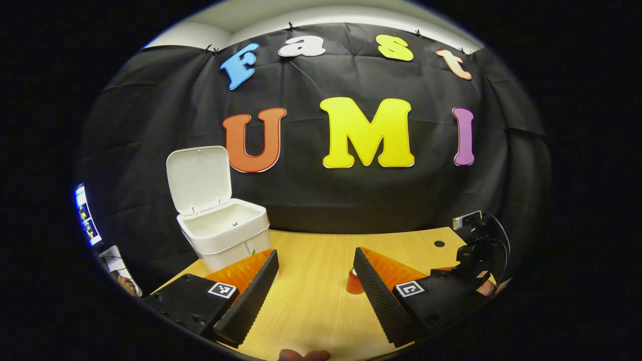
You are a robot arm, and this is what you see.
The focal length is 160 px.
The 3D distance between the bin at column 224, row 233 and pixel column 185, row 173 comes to 8.5 in.
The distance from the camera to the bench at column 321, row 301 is 12.7 in.
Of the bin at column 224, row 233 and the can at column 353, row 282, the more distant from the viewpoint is the can.
